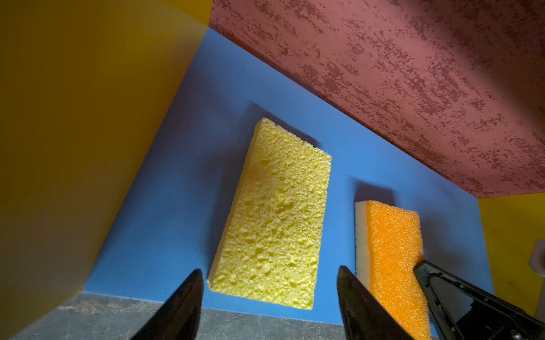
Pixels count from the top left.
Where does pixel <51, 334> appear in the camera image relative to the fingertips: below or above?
Below.
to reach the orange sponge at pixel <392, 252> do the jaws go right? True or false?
True.
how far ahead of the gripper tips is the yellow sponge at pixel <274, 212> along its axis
About 5.1 centimeters.
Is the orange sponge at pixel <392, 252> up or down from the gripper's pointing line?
Down.
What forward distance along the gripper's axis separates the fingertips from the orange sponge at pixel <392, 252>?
About 6.5 centimeters.
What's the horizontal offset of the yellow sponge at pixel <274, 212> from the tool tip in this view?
Right by 0.3 centimeters.
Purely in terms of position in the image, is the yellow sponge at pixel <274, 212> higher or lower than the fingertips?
Higher.
